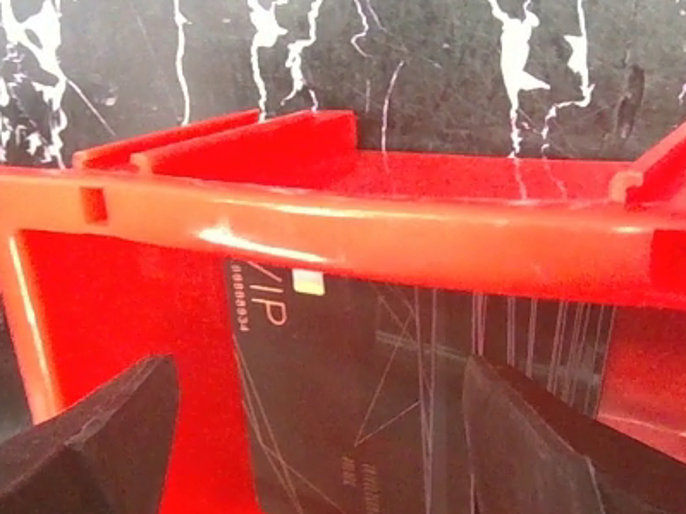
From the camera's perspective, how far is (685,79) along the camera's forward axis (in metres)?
0.14

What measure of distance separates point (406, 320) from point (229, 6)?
0.312ft

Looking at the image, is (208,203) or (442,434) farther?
(442,434)

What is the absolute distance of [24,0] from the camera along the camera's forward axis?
0.23 m

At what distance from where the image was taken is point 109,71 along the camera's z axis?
0.728ft

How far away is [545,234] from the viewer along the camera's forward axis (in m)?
0.08

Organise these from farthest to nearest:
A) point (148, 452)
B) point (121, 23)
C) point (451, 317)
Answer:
point (121, 23)
point (451, 317)
point (148, 452)

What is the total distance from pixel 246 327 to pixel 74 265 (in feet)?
0.14

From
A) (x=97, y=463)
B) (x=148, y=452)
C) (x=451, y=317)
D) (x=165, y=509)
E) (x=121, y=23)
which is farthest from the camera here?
(x=121, y=23)

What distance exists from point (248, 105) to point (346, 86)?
0.103 feet

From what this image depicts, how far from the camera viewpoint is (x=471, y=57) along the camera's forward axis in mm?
161

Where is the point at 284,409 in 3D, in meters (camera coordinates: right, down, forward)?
(-0.014, 0.037, 0.177)

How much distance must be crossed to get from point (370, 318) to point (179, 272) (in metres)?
0.04

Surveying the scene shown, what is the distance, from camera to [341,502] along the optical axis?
18.1 centimetres

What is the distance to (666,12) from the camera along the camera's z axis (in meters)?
0.14

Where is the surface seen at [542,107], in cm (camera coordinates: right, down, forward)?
(4.1, -3.1, 15.6)

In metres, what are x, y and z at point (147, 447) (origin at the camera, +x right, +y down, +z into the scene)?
(-0.033, 0.032, 0.125)

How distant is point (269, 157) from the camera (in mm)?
152

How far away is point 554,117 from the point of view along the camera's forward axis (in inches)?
6.10

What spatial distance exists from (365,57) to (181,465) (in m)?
0.10

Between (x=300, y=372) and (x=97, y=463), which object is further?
(x=300, y=372)

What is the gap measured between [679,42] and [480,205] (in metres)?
0.08
